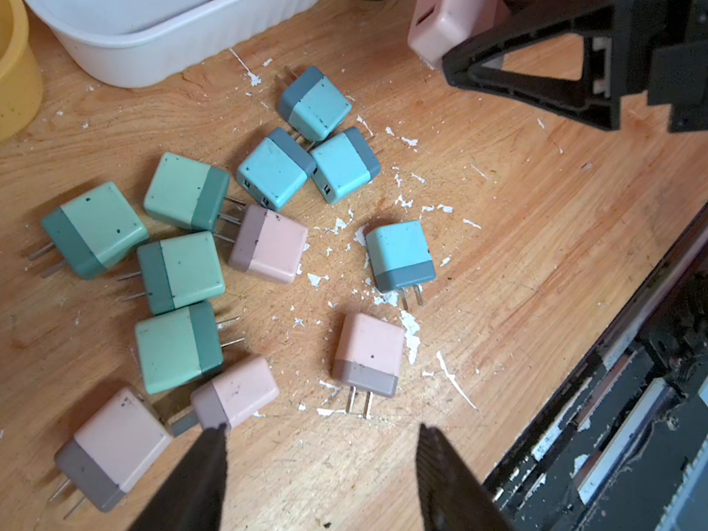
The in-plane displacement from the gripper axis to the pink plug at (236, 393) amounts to 0.05 metres to the left and 0.08 metres down.
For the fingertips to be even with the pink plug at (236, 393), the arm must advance 0.09 metres.
